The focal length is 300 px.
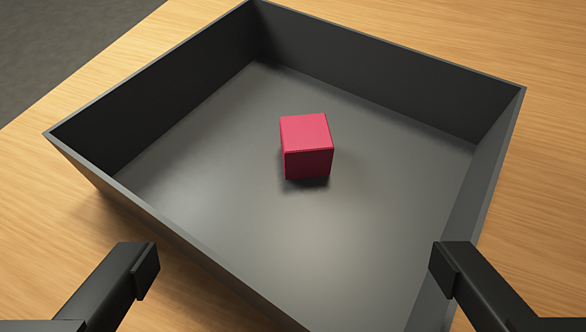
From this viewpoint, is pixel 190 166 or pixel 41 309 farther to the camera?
pixel 190 166

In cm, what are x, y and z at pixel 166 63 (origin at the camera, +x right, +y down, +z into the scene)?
(-10.6, -8.6, 25.4)

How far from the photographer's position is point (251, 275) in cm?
21.0

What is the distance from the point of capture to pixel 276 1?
443 mm

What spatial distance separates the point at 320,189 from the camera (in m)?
0.251

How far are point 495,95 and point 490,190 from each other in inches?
4.19

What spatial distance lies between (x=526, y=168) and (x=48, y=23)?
114.90 inches

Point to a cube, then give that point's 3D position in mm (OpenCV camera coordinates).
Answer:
(306, 146), at (10, -15, 229)

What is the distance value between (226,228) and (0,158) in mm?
227

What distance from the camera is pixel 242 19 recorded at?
12.12 inches

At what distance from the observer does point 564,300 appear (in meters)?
0.203

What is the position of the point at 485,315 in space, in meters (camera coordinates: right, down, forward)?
(0.056, 0.043, 0.088)

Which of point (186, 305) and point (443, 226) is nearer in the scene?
point (186, 305)

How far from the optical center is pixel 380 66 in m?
0.278

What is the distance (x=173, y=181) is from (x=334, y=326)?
0.551ft

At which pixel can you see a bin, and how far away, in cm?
(309, 229), 23.0 cm

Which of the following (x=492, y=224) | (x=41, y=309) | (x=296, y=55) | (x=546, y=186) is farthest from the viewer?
(x=296, y=55)

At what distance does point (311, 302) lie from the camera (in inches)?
7.88

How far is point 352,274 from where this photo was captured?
0.210 meters
